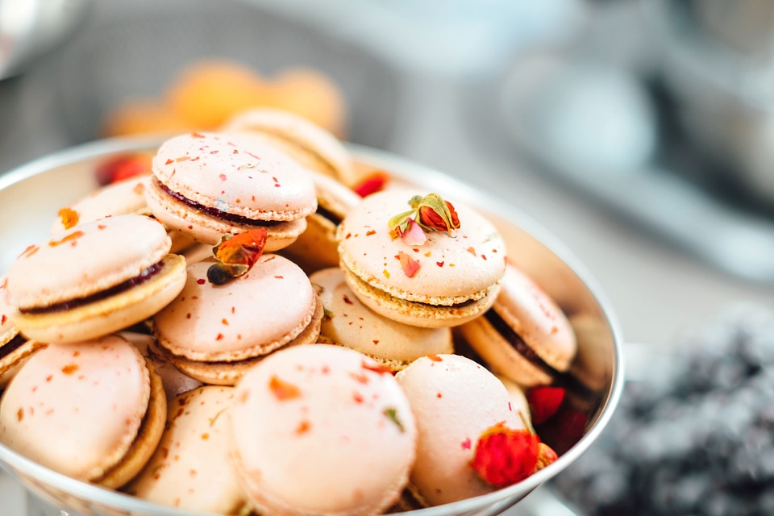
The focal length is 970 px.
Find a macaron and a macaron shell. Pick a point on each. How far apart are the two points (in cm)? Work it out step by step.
Macaron: pixel (94, 279), depth ≈ 23.3 cm
Macaron shell: pixel (109, 308), depth ≈ 23.4 cm
Offset in the image plane ≈ 0.8 cm
Depth offset = 23.4 - 23.3 = 0.1 cm
Straight-line distance = √(offset in the image plane² + depth offset²) = √(0.8² + 0.1²) = 0.8 cm
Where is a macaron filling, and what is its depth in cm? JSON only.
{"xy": [97, 294], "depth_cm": 23.5}
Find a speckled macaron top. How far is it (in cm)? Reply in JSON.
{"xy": [432, 257], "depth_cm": 26.9}
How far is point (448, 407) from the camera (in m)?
0.249
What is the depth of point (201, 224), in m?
0.259
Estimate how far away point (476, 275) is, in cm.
27.2
